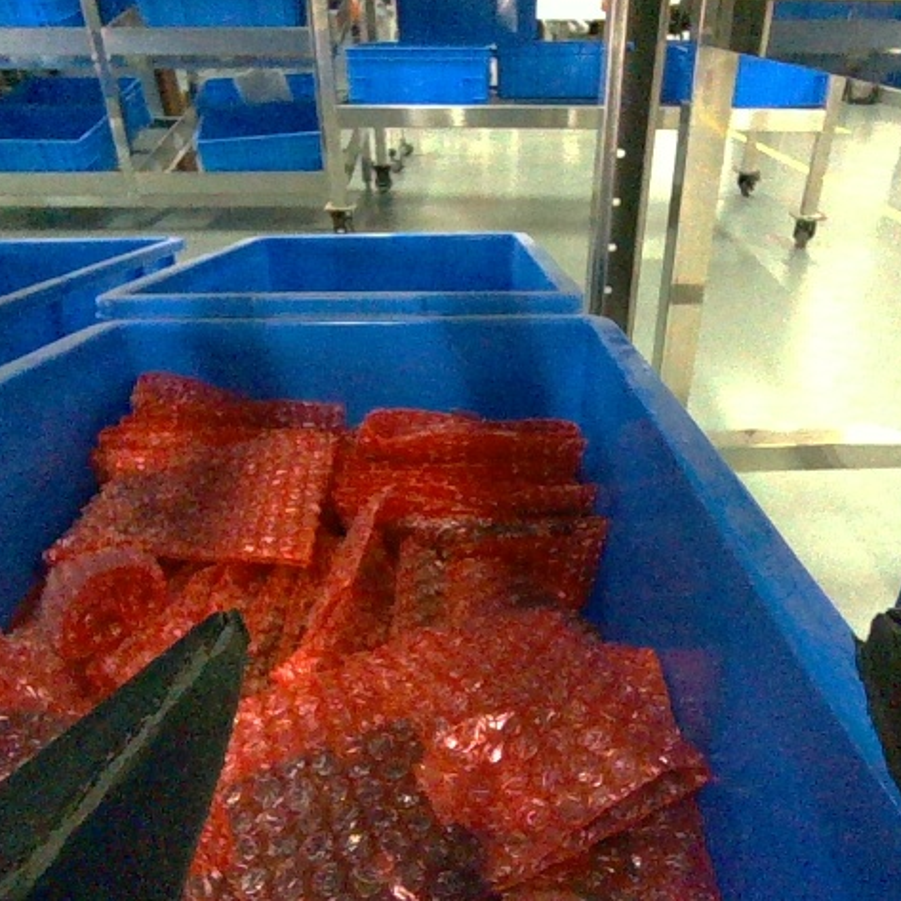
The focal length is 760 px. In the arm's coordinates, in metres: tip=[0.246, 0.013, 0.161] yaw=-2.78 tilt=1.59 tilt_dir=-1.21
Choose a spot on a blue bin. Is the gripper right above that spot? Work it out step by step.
Blue bin: pixel (696, 501)
Where the gripper would land: below the image
Gap right in the image ≈ 0.065 m
Gap up in the image ≈ 0.146 m
Image right, in the arm's axes = (cos(yaw), sin(yaw)) = (cos(-2.78), sin(-2.78)) = (-0.935, -0.354)
Image up, in the arm's axes = (-sin(yaw), cos(yaw)) = (0.354, -0.935)
Move = gap right * image right + gap up * image up = 0.065 * (-0.935, -0.354) + 0.146 * (0.354, -0.935) = (-0.009, -0.160) m
Target = tip + move = (0.246, 0.013) + (-0.009, -0.160) = (0.237, -0.147) m
Distance to move = sqrt((-0.009)^2 + (-0.160)^2) = 0.160 m
Lined up (within 0.02 m)? 0.160 >= 0.02, so no
